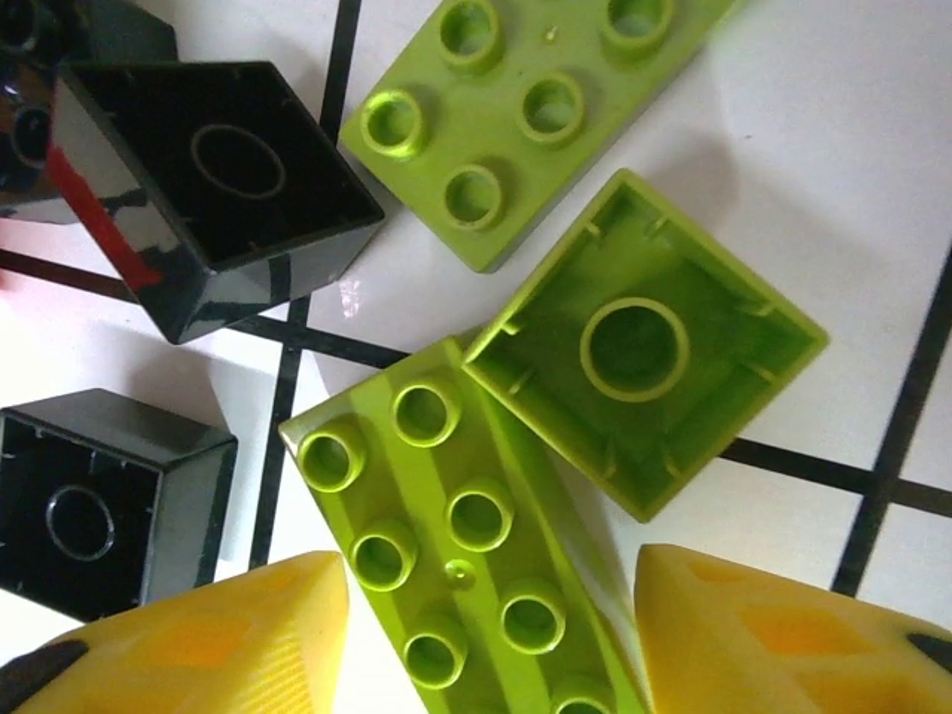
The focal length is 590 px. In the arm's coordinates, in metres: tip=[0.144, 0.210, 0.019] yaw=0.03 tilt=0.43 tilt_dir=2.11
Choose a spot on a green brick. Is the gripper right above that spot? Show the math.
Green brick: at (643, 342)
Going straight down, the gripper lands at: (488, 580)
Offset right in the picture ≈ 0.023 m
Offset up in the picture ≈ 0.038 m
Picture right, in the arm's axes = (cos(yaw), sin(yaw)) = (cos(0.03), sin(0.03)) = (1.000, 0.030)
Picture up, in the arm's axes = (-sin(yaw), cos(yaw)) = (-0.030, 1.000)
Move = offset right × picture right + offset up × picture up = 0.023 × (1.000, 0.030) + 0.038 × (-0.030, 1.000) = (0.022, 0.039) m
Goal = tip + move = (0.144, 0.210) + (0.022, 0.039) = (0.166, 0.249) m
Distance to move = √(0.022² + 0.039²) = 0.045 m
Lined up (within 0.02 m)? 0.045 ≥ 0.02, so no
